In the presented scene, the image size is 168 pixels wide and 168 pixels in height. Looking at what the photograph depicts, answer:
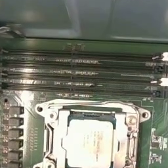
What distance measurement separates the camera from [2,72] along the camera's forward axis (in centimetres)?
23.2

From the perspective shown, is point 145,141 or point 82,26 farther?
point 145,141

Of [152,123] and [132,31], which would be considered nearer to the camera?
[132,31]

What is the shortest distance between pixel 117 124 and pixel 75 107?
4.1cm

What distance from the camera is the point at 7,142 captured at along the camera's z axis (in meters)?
0.235

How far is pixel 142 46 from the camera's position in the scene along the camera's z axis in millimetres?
233

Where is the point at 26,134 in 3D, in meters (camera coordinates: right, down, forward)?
(-0.054, 0.047, 0.235)

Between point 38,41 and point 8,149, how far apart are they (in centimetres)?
10.3

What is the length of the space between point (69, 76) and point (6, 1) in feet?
0.305

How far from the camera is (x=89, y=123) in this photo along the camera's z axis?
22.6 cm

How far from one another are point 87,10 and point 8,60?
102 mm

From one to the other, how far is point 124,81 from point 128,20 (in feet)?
0.217

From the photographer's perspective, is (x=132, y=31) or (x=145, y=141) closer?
(x=132, y=31)

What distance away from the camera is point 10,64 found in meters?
0.236

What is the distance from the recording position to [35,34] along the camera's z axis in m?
0.236

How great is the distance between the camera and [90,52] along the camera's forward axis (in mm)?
235

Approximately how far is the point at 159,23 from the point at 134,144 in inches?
4.03

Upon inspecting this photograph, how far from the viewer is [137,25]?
191 millimetres

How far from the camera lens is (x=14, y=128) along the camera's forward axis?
0.762 ft

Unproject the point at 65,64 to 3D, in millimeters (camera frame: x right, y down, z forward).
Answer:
(-16, -17, 236)

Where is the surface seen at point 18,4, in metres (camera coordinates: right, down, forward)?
(-0.040, -0.048, 0.165)
